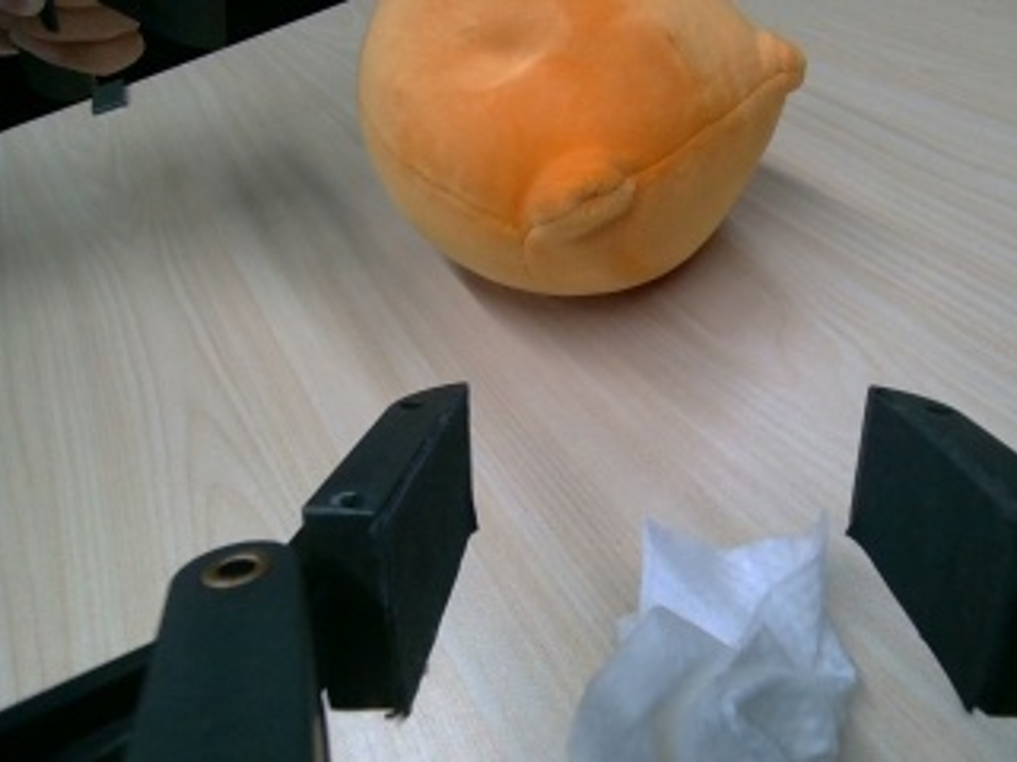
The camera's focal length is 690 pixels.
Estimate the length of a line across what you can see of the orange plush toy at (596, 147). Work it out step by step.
Actual span ≈ 12.2 cm
Edge pixels: (370, 147), (764, 147)
Span in pixels = 764 − 370 = 394 px
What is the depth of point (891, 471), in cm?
9.3
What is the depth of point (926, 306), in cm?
22.5
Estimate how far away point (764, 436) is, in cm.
20.0
